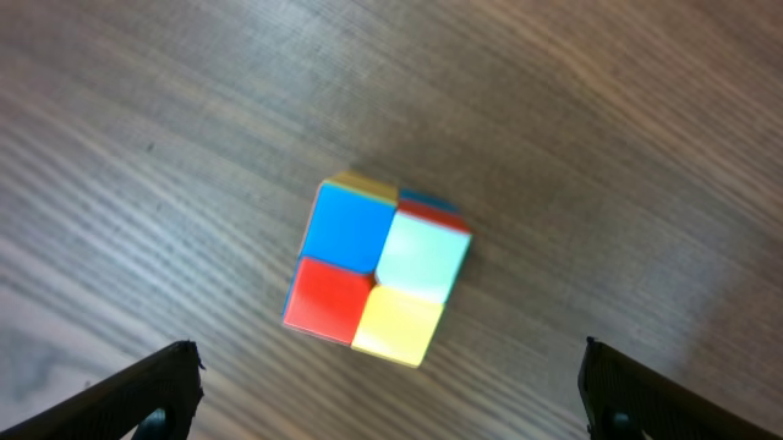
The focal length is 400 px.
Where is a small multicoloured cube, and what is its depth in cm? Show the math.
Pixel: (387, 237)
Edge pixels: (303, 243), (449, 291)
Size in the image = sqrt((449 - 303)^2 + (291 - 243)^2) = 154 px
True size: about 4.9 cm
Distance = focal length * true size / size in the image = 400 * 4.9 / 154 = 12.7 cm
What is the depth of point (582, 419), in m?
0.191
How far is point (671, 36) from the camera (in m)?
0.155
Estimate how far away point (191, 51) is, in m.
0.162
